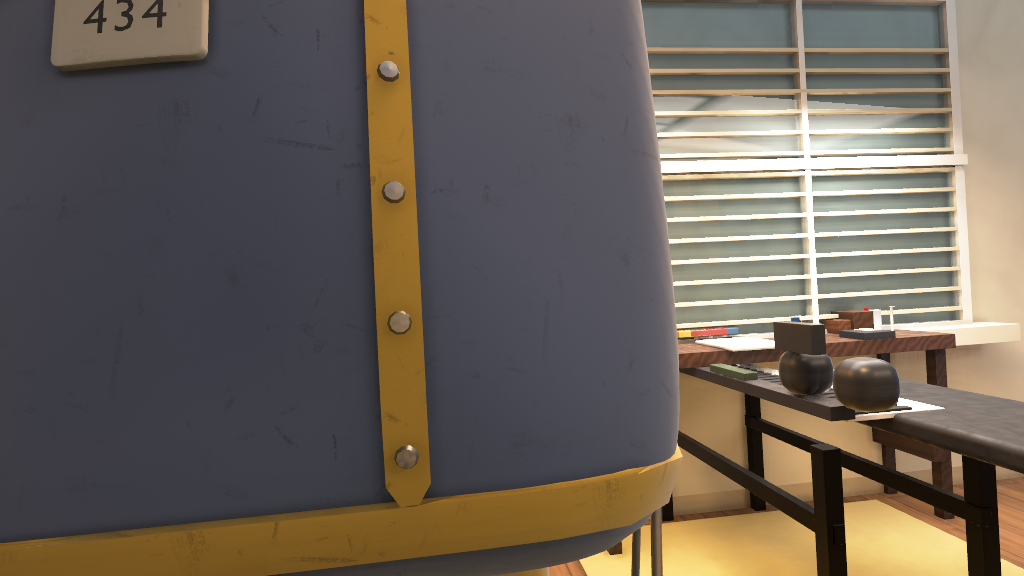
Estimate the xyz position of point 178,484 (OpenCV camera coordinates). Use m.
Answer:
(-0.130, 0.076, 0.221)

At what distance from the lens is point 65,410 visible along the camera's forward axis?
0.711 feet

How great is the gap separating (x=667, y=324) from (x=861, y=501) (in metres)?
2.910

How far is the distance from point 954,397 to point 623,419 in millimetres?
1893

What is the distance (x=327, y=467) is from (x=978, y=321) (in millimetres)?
3479

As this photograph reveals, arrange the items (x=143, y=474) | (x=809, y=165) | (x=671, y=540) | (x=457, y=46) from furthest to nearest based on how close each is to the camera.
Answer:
(x=809, y=165), (x=671, y=540), (x=457, y=46), (x=143, y=474)

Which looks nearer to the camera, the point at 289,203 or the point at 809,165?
the point at 289,203

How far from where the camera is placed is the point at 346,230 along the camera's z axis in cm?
23.3

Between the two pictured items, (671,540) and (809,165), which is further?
(809,165)

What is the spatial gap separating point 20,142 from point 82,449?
129 millimetres

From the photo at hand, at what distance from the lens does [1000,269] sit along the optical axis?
2804mm

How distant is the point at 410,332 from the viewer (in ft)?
0.758

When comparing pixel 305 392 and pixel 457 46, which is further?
pixel 457 46

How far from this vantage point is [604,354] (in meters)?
0.260

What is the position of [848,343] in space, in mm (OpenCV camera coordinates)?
(1366, 225, 2310)

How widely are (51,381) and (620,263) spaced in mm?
240

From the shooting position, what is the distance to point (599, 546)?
26.5 centimetres

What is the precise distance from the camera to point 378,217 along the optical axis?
234mm

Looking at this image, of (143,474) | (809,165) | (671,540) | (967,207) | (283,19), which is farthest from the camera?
(967,207)

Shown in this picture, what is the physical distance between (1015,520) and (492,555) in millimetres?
3076

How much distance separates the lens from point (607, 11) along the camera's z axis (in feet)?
0.998

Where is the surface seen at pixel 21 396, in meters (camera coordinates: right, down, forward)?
(-0.187, 0.041, 0.217)

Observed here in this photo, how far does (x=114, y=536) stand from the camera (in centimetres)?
21.8
